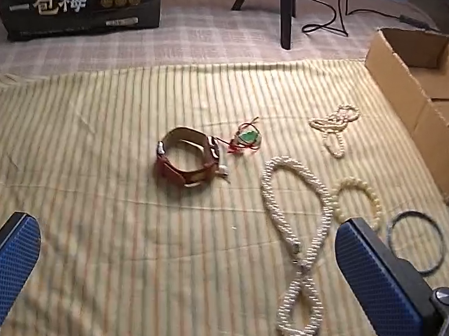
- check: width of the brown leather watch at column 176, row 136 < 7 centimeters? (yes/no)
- yes
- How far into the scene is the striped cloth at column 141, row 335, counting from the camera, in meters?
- 0.218 meters
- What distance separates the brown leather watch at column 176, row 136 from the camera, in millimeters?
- 345 millimeters
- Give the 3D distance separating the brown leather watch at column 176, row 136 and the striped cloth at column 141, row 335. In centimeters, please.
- 18.7 centimeters
